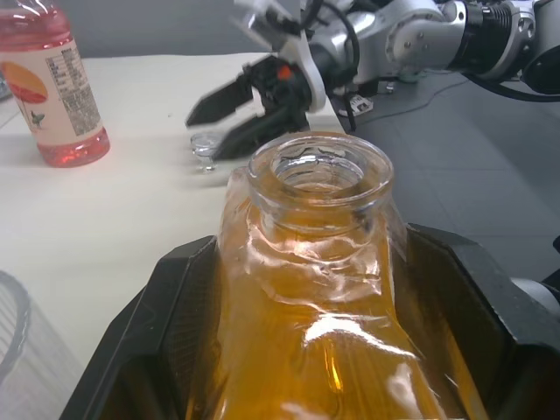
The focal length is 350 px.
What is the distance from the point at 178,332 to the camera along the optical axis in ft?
0.206

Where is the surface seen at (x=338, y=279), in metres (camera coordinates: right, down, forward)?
(0.013, 0.016, 0.077)

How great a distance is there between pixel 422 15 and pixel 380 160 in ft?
0.818

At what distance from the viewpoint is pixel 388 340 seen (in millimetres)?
67

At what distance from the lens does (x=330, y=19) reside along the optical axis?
303 mm

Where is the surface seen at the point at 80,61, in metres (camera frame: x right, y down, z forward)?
(-0.178, -0.133, 0.305)

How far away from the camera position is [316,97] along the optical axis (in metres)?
0.282

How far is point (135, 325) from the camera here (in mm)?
61

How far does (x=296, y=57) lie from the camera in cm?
27.2

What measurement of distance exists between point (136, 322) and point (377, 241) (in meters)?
0.056

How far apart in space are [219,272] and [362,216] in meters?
0.038

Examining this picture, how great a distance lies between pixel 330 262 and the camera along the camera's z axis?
0.261 ft

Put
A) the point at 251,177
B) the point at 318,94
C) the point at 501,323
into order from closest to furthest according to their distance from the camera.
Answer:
1. the point at 501,323
2. the point at 251,177
3. the point at 318,94

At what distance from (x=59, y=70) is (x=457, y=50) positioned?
0.340 m

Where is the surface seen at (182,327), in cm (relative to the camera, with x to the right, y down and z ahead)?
(-1.8, 2.2, 6.5)

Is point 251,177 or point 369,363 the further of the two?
point 251,177

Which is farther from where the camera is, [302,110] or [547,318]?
[302,110]

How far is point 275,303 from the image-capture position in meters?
0.074

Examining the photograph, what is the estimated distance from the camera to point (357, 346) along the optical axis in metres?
0.067

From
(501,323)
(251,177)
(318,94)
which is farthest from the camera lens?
(318,94)
